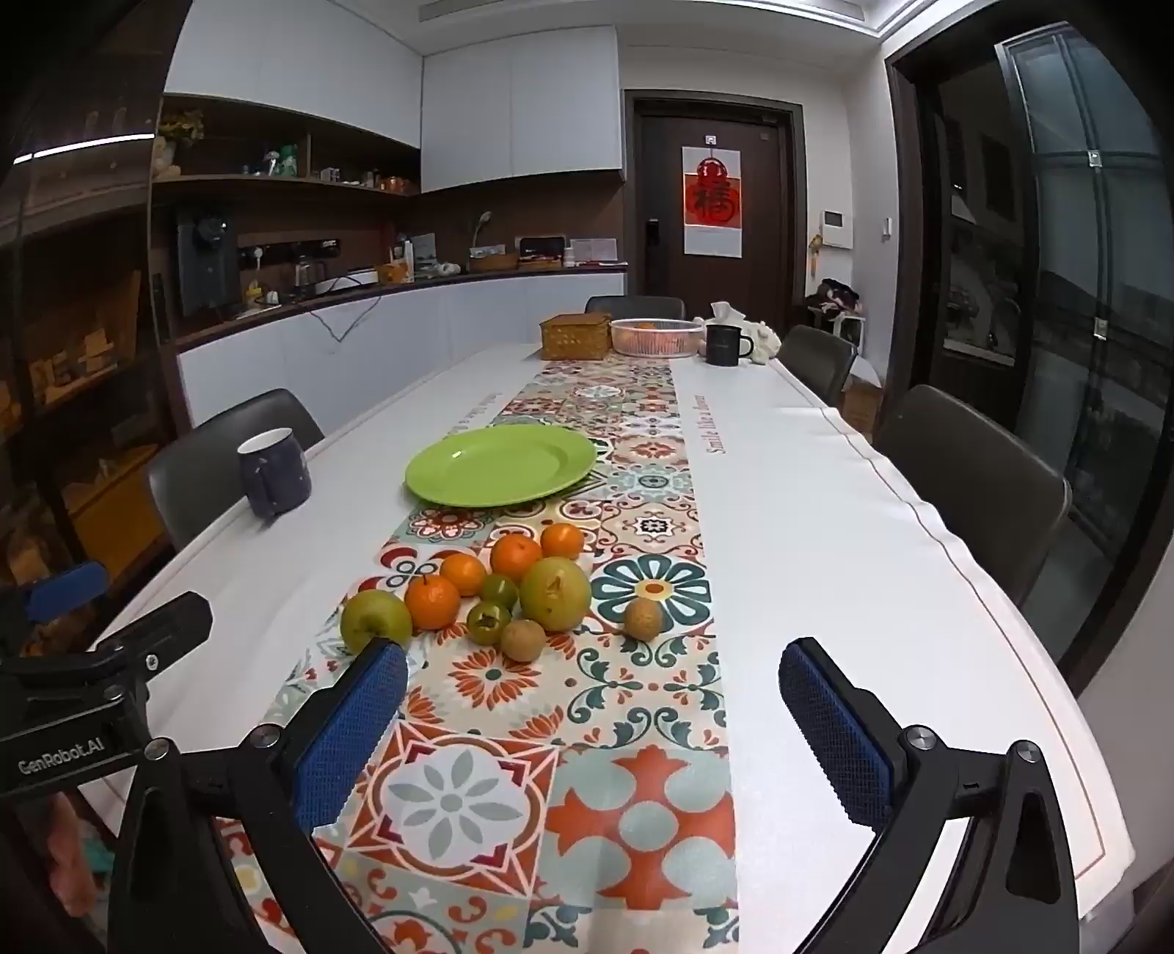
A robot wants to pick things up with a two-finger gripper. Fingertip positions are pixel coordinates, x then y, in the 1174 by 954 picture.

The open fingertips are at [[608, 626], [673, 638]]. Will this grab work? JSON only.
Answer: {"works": true}

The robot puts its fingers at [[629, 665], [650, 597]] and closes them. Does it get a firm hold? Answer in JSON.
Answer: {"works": true}

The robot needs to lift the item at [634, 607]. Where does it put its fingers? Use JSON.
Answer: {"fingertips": [[608, 627], [676, 630]]}

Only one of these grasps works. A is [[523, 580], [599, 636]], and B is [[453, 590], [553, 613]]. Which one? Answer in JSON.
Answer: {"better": "A", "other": "finger_hits_object"}

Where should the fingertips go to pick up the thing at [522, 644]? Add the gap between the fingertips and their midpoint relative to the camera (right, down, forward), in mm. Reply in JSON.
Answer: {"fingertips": [[516, 603], [588, 625]], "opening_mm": 54, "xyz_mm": [-28, 71, 291]}

